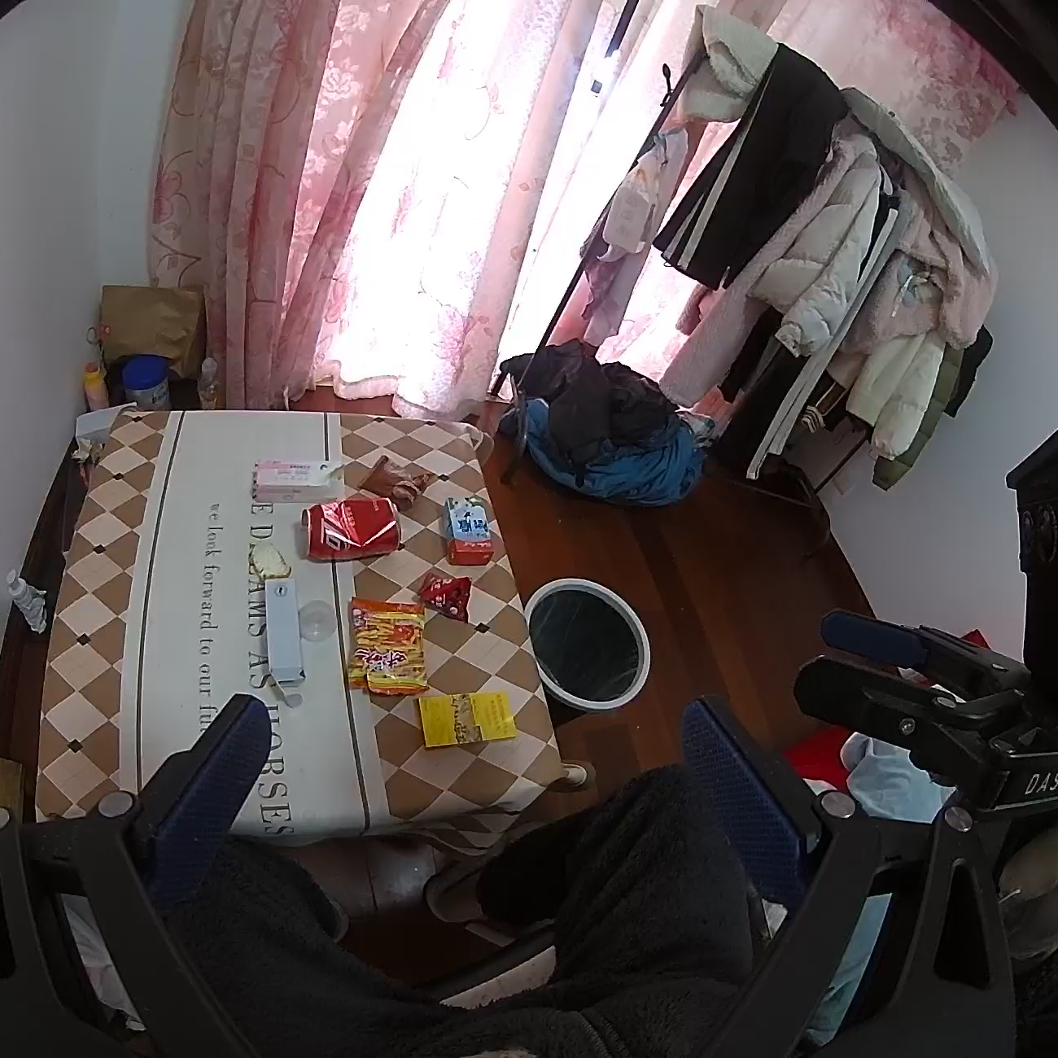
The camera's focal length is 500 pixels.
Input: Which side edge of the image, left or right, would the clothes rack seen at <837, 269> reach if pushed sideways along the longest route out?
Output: Left
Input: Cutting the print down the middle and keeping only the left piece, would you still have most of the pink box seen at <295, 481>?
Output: Yes
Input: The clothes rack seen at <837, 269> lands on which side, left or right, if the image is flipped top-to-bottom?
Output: Right
